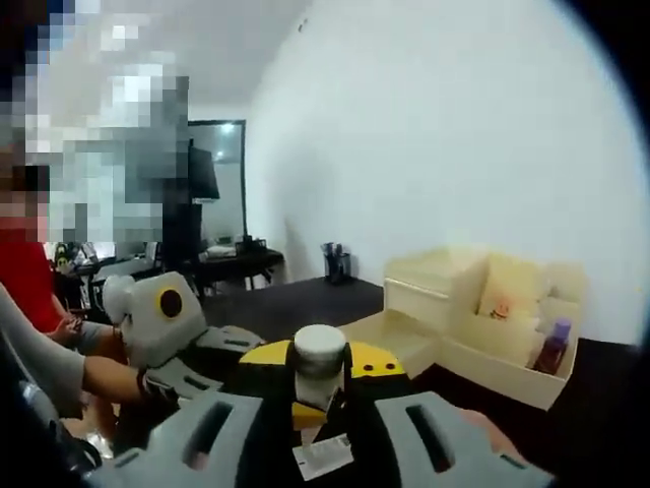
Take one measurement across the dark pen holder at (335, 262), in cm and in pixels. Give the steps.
True span ≈ 9.0 cm
Edge pixels: (325, 264), (350, 261)
Apparent span = √((350 - 325)² + (264 - 261)²) = 25 px
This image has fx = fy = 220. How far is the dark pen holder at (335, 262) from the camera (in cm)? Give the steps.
Depth = focal length × true span / apparent span = 220 × 9.0 / 25 = 79.2 cm
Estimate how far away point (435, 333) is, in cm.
26.6
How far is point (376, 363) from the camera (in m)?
0.082
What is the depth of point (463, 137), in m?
0.360
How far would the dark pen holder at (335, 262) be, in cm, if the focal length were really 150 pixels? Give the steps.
Depth = focal length × true span / apparent span = 150 × 9.0 / 25 = 54.0 cm
